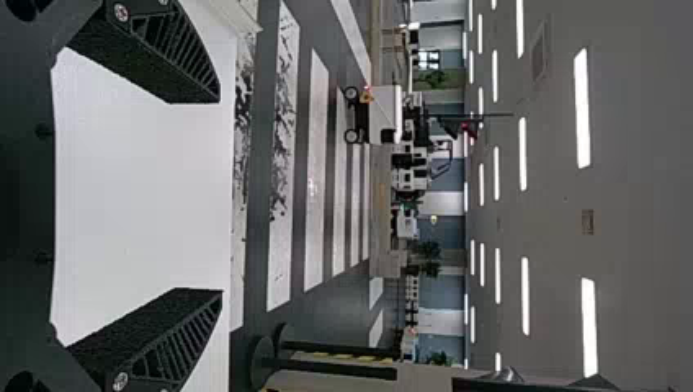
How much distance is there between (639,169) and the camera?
9.088 feet

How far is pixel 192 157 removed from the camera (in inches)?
19.40

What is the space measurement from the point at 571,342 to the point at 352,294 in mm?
2747

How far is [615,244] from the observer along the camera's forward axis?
3121mm

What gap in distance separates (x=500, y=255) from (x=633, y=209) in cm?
529.3

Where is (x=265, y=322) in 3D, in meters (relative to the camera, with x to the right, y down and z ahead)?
(-0.585, 0.868, 2.396)

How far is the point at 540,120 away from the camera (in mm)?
5303

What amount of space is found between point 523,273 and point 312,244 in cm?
429.6

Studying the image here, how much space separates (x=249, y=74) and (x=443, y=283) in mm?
13015

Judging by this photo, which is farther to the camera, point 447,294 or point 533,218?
point 447,294

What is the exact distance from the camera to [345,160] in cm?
461.9

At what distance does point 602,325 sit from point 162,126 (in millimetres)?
4096

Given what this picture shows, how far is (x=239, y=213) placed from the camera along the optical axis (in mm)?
2054

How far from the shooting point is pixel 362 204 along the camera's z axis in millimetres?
5735

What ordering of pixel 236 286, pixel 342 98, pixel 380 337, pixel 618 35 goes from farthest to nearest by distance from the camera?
pixel 380 337, pixel 342 98, pixel 618 35, pixel 236 286

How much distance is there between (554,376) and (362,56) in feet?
17.440

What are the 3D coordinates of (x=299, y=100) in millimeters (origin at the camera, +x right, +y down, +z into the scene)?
(-441, -798, 3004)

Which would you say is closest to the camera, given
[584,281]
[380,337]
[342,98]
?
[584,281]

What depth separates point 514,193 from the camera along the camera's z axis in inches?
268.66

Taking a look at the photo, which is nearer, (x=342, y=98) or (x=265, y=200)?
(x=265, y=200)

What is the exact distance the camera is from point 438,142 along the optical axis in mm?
11734

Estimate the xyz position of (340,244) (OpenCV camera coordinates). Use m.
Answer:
(-0.141, 0.621, 4.439)

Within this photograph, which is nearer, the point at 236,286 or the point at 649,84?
the point at 236,286
